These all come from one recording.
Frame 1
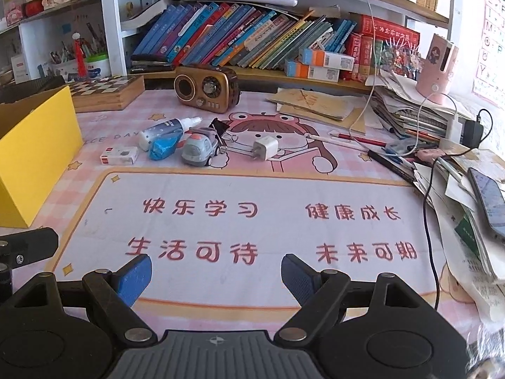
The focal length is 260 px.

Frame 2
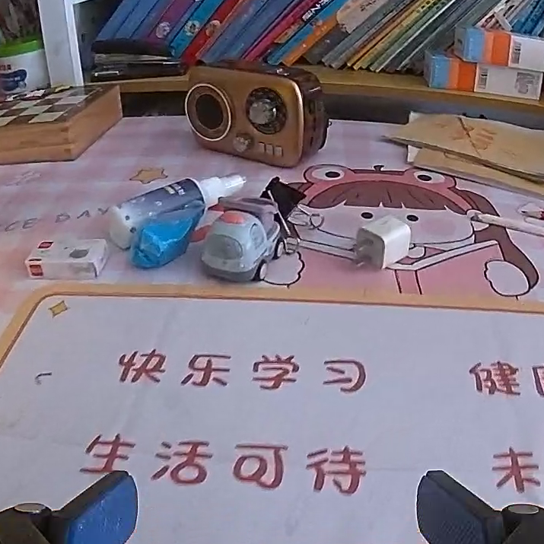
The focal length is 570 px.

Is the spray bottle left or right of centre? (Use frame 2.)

left

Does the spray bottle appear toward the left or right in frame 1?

left

